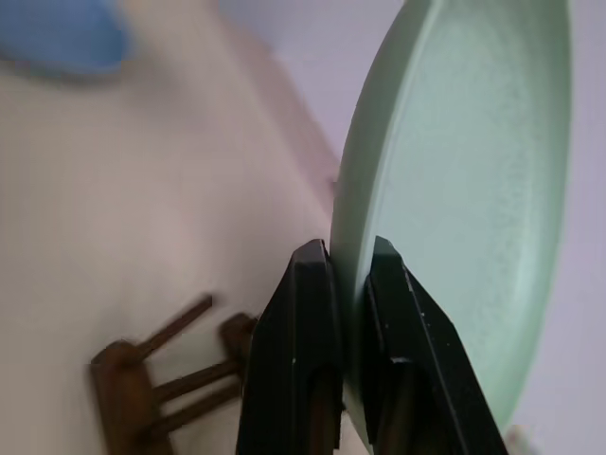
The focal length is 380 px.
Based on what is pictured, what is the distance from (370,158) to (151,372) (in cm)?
21.9

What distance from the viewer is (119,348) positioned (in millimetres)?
215

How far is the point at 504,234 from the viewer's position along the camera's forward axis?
0.19m

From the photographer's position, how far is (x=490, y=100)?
156 millimetres

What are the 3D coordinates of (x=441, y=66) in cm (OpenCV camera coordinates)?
(4.9, -5.4, 12.5)

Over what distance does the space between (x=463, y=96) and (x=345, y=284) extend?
0.349 feet

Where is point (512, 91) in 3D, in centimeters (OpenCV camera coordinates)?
(9.6, -6.1, 16.6)

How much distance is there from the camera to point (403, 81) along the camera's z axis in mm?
72

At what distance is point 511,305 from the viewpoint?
19.9 centimetres

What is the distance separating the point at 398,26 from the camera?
0.08 m

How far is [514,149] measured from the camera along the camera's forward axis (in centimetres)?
18.2

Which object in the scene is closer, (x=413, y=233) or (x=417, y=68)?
(x=417, y=68)

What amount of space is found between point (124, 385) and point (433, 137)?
199 mm

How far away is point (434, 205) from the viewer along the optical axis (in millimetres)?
138

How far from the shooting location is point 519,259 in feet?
0.66

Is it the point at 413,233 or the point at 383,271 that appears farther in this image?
the point at 413,233

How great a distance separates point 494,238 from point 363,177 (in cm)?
14.4

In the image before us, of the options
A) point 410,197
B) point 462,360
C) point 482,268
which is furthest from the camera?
point 482,268

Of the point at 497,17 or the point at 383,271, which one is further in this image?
the point at 497,17

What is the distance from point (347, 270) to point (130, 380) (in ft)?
0.60

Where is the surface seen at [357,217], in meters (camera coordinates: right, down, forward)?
(0.011, -0.002, 0.072)

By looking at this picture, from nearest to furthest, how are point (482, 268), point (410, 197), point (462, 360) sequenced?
point (462, 360)
point (410, 197)
point (482, 268)
